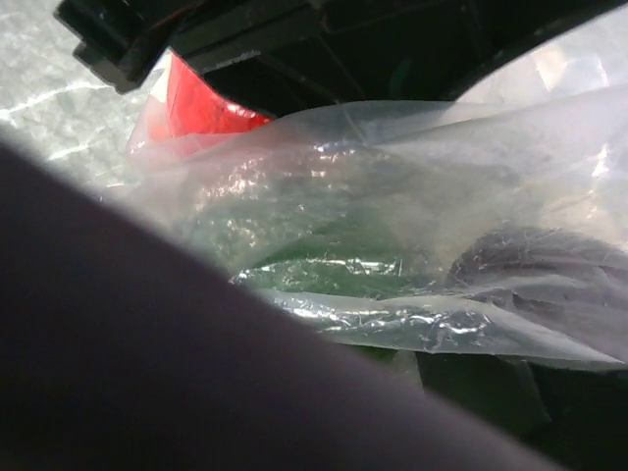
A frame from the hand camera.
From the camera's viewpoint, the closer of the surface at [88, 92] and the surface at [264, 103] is the surface at [264, 103].
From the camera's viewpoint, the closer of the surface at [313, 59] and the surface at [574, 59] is the surface at [313, 59].
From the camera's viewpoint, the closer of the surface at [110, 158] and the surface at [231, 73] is the surface at [231, 73].
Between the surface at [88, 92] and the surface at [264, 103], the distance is 7 inches.
